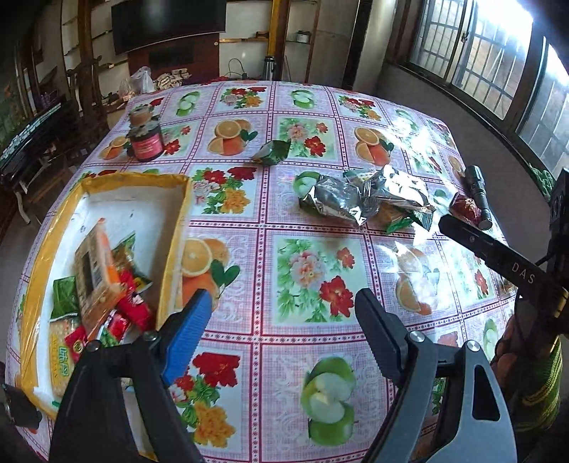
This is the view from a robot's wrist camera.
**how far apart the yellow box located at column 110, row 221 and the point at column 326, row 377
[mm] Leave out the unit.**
301

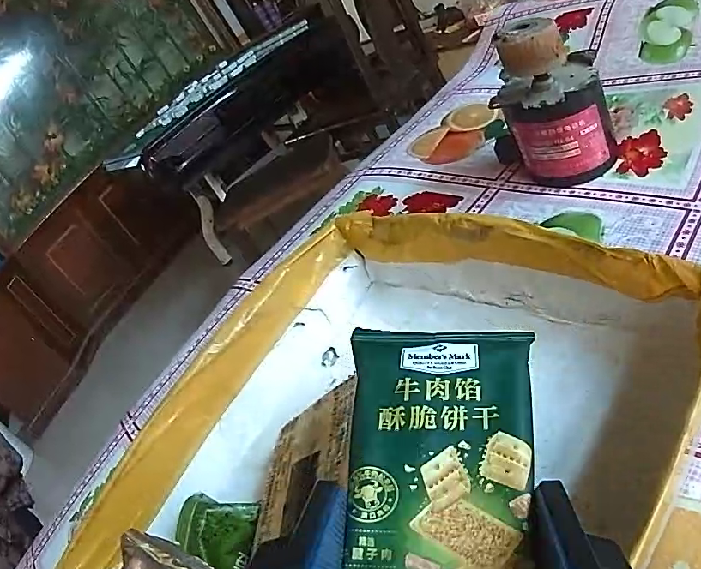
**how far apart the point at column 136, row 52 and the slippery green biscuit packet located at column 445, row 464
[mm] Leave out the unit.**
3167

